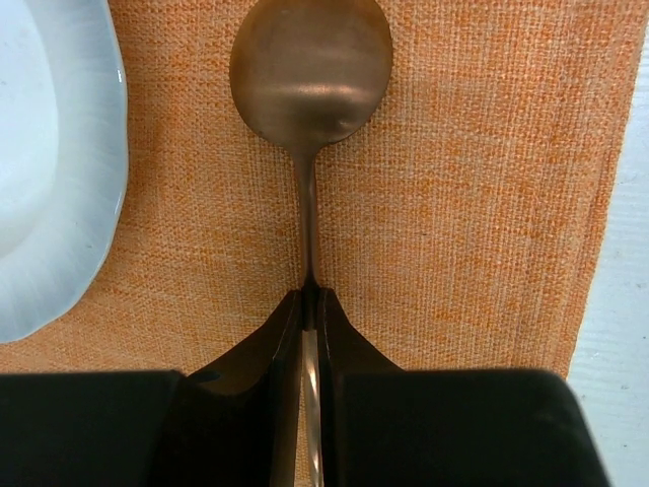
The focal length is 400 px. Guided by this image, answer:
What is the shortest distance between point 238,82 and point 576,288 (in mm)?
130

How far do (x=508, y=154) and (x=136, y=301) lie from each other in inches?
5.80

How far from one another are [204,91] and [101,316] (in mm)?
105

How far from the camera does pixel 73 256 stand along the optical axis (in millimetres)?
130

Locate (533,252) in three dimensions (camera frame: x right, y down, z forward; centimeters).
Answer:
(6.7, 0.2, 13.0)

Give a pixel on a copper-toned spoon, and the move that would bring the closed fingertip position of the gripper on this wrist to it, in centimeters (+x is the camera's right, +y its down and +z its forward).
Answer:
(309, 72), offset (0.1, -6.7, -4.0)

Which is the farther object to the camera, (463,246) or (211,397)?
(463,246)

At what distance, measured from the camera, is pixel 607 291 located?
14.3 centimetres

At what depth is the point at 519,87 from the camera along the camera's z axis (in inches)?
4.49

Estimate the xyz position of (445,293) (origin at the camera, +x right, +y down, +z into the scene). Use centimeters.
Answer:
(4.2, 1.7, 14.2)

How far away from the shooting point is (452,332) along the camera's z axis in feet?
0.480

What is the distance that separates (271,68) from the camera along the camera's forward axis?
0.109 meters

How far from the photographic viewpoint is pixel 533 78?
0.369ft

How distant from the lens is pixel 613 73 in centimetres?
10.9

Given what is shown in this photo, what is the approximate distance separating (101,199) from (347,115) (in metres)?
0.078

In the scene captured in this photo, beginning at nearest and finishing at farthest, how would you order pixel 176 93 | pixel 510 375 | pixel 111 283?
pixel 510 375 → pixel 176 93 → pixel 111 283

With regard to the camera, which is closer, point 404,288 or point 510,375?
point 510,375

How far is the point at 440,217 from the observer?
132 millimetres
